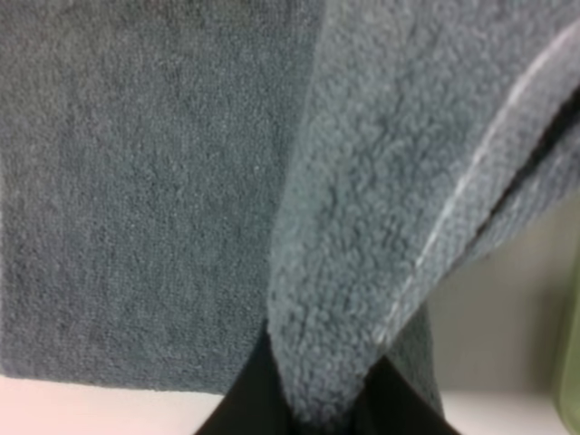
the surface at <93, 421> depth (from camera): 25.7 centimeters
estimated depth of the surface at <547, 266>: 24.2 centimeters
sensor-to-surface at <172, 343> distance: 22.6 centimeters
